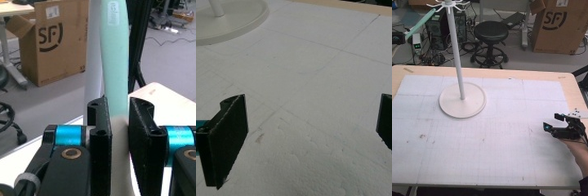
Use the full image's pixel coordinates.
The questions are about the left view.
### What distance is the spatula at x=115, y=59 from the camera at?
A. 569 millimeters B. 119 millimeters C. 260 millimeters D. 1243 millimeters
B

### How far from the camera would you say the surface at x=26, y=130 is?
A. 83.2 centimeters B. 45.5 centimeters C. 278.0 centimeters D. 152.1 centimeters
D

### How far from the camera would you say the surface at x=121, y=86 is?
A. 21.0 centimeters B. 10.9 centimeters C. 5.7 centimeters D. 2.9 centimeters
B

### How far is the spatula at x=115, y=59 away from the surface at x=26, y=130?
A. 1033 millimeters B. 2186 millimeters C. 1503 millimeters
C

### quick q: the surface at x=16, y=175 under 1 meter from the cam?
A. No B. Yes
B

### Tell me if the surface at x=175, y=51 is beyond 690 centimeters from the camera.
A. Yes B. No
B

